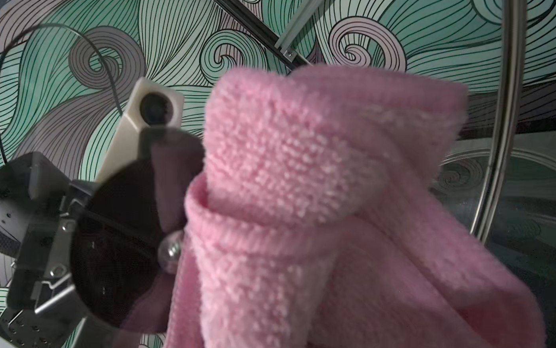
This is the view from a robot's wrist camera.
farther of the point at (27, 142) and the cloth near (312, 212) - The point at (27, 142)
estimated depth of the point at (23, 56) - 57.4 centimeters
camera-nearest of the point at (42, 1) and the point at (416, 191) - The point at (416, 191)
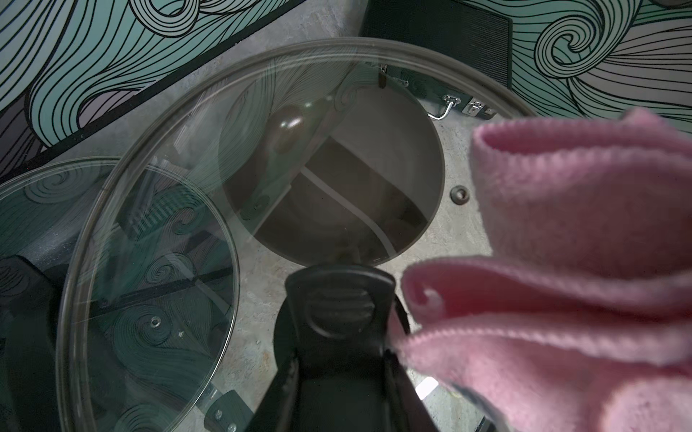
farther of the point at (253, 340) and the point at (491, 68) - The point at (491, 68)
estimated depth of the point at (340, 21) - 52.1 centimeters
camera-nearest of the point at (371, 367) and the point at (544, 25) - The point at (371, 367)
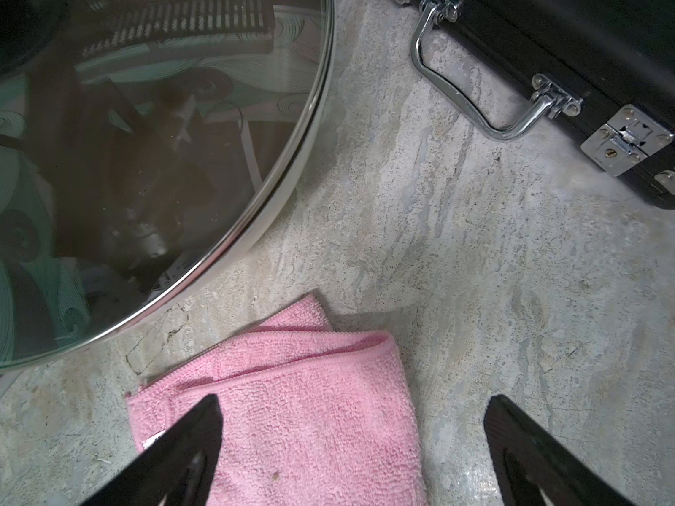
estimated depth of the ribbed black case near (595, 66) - 15.1 centimeters
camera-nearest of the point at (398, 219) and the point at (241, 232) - The point at (241, 232)
